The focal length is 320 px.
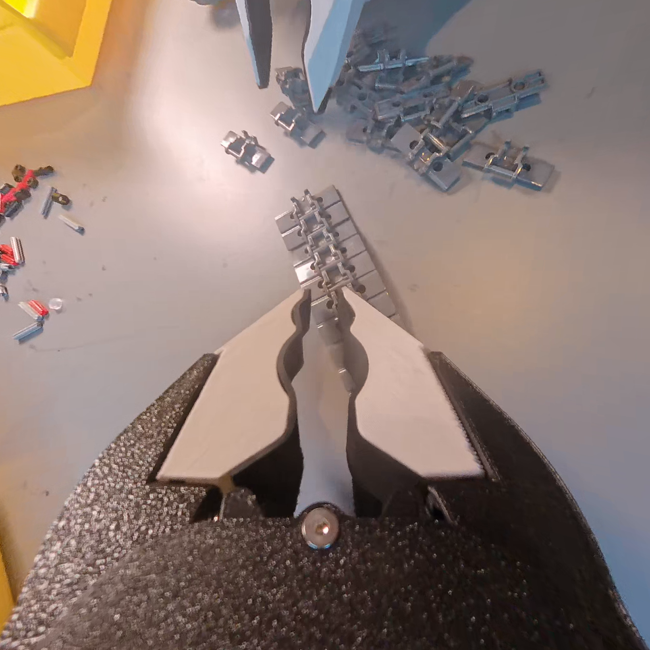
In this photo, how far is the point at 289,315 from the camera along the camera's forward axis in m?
0.12

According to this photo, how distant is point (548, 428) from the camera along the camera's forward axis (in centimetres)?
12.9

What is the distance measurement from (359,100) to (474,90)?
2.35 inches

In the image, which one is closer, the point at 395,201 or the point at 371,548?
the point at 371,548

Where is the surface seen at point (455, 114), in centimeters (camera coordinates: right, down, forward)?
(6.5, -10.6, 15.9)

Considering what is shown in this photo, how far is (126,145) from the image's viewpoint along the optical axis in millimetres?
237

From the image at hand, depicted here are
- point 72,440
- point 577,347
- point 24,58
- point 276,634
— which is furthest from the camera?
point 24,58

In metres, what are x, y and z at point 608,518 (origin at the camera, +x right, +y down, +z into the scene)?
(0.106, 0.072, 0.118)

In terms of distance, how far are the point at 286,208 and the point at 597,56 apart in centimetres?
16.6

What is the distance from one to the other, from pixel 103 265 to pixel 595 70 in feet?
0.98

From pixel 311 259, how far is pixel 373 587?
5.78 inches

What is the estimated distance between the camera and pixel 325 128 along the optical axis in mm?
188

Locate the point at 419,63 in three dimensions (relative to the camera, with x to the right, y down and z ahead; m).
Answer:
(0.049, -0.136, 0.166)

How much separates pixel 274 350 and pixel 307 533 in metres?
0.05

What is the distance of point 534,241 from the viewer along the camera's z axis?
0.469 ft

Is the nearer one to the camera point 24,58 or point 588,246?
point 588,246

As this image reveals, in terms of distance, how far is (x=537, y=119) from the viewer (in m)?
0.15

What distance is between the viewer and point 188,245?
0.20 meters

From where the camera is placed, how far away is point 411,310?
0.15 meters

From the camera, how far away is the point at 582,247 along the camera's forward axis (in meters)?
0.14

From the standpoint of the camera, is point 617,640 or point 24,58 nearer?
point 617,640

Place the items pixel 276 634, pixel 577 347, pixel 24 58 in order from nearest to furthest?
pixel 276 634 → pixel 577 347 → pixel 24 58

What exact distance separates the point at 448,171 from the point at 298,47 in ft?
0.45
